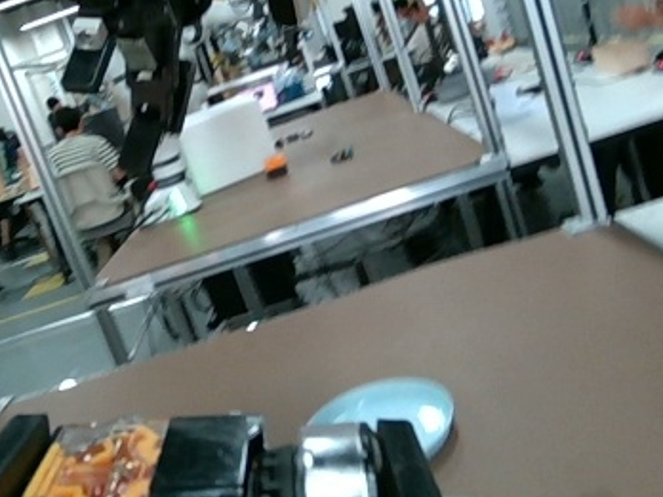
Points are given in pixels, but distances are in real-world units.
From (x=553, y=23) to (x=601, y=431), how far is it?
2.341 feet

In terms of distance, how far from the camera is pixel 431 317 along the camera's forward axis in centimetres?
117.7

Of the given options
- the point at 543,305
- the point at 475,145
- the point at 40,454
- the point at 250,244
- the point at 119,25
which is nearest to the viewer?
the point at 40,454

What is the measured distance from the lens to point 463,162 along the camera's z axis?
2095 mm

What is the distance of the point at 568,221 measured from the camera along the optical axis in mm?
1354

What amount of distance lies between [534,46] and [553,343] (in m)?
0.534

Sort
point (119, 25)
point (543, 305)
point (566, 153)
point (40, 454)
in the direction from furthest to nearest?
point (566, 153), point (543, 305), point (119, 25), point (40, 454)

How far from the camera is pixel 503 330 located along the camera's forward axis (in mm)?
1062

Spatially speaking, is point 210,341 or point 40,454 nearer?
point 40,454

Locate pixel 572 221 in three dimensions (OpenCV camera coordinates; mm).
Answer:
(424, -50, 1349)

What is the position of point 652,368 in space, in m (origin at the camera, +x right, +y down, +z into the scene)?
(0.356, 0.132, 0.869)

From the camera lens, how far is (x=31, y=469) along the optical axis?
141mm

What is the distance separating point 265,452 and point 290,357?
1076 mm

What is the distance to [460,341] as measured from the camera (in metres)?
1.072

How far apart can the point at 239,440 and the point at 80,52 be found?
1.411 ft

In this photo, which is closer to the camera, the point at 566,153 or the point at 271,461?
the point at 271,461

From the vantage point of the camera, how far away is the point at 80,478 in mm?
135

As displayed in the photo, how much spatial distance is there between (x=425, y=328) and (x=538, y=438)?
1.147 feet

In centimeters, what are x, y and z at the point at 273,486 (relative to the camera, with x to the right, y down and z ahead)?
(-1.0, 4.0, 12.9)

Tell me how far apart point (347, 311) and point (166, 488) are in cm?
119.1

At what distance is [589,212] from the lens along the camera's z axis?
1.326 metres

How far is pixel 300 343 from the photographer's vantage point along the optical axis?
1.240 m
